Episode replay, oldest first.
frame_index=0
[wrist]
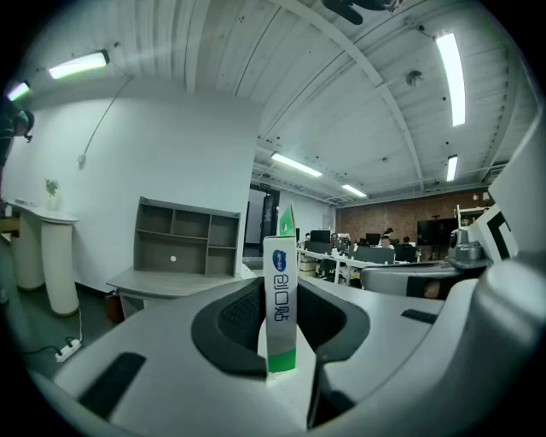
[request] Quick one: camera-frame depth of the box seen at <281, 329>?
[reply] approx. 0.09 m
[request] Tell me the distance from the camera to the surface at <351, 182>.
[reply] approx. 3.58 m
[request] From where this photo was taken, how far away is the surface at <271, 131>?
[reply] approx. 2.03 m
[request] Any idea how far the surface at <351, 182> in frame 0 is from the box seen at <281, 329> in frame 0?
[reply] approx. 4.40 m
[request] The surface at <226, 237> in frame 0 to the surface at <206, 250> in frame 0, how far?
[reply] approx. 0.23 m
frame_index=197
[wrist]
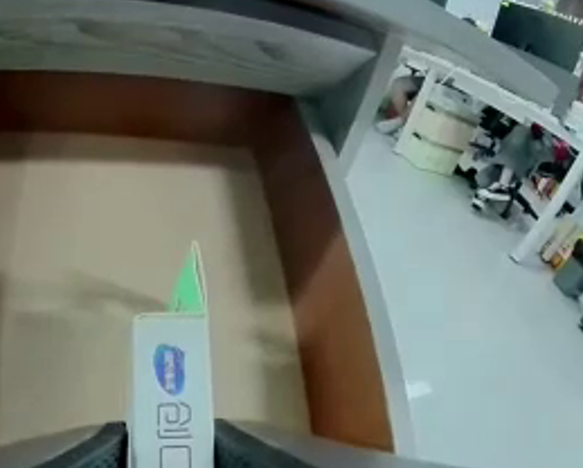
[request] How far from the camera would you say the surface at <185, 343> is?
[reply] approx. 0.09 m
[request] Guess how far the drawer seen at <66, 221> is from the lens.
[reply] approx. 0.15 m
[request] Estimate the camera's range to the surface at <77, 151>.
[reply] approx. 0.18 m
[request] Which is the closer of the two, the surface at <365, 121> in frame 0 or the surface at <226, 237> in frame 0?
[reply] the surface at <226, 237> in frame 0
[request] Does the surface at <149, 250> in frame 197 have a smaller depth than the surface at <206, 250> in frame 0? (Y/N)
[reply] Y
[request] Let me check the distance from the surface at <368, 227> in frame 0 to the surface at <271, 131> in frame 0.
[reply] approx. 4.76 m
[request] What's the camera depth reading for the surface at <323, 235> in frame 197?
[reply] approx. 0.17 m
